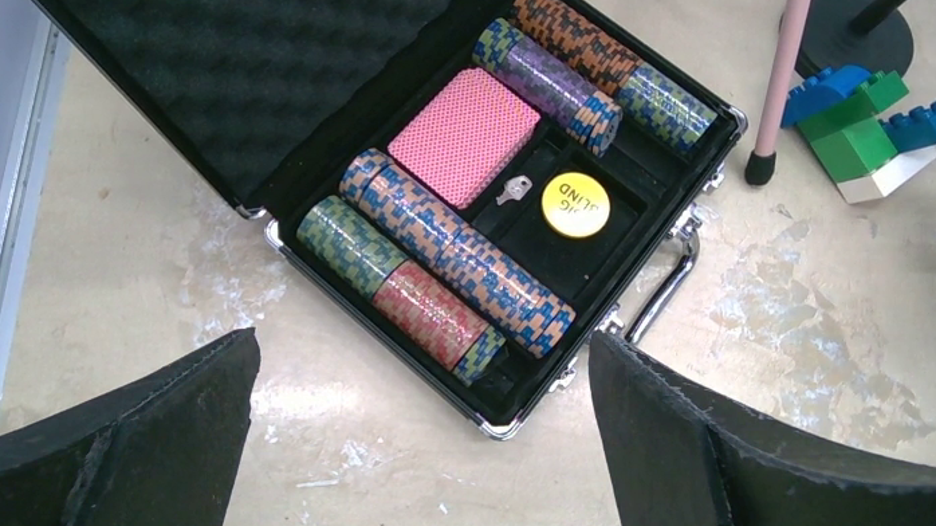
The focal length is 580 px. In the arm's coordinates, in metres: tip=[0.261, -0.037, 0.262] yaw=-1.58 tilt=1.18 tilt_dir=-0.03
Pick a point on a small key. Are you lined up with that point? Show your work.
Small key: pixel (518, 185)
Going straight down, the gripper lands at: (419, 408)
Offset right in the picture ≈ 0.069 m
Offset up in the picture ≈ 0.158 m
Picture right, in the arm's axes = (cos(yaw), sin(yaw)) = (cos(-1.58), sin(-1.58)) = (-0.009, -1.000)
Picture up, in the arm's axes = (-sin(yaw), cos(yaw)) = (1.000, -0.009)
Move = offset right × picture right + offset up × picture up = 0.069 × (-0.009, -1.000) + 0.158 × (1.000, -0.009) = (0.157, -0.070) m
Target = tip + move = (0.261, -0.037) + (0.157, -0.070) = (0.418, -0.107) m
Distance to move = √(0.157² + (-0.070)²) = 0.172 m
Lined up (within 0.02 m)? 0.172 ≥ 0.02, so no
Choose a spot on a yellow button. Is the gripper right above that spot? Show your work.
Yellow button: pixel (573, 201)
Going straight down, the gripper lands at: (419, 408)
Offset right in the picture ≈ 0.109 m
Offset up in the picture ≈ 0.145 m
Picture right, in the arm's axes = (cos(yaw), sin(yaw)) = (cos(-1.58), sin(-1.58)) = (-0.009, -1.000)
Picture up, in the arm's axes = (-sin(yaw), cos(yaw)) = (1.000, -0.009)
Move = offset right × picture right + offset up × picture up = 0.109 × (-0.009, -1.000) + 0.145 × (1.000, -0.009) = (0.144, -0.110) m
Target = tip + move = (0.261, -0.037) + (0.144, -0.110) = (0.405, -0.147) m
Distance to move = √(0.144² + (-0.110)²) = 0.181 m
Lined up (within 0.02 m)? 0.181 ≥ 0.02, so no
